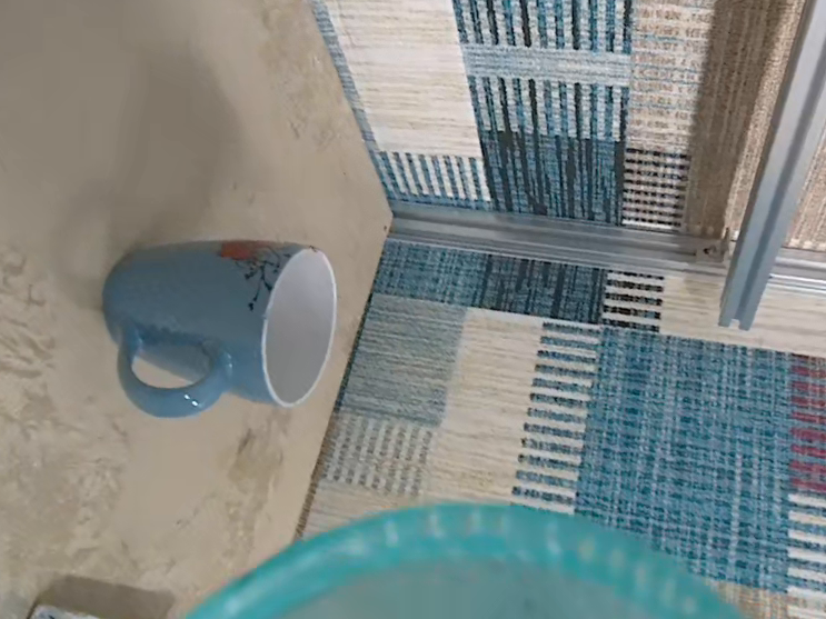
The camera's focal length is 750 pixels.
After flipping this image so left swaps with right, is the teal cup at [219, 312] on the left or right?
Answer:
right
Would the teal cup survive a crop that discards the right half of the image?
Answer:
yes
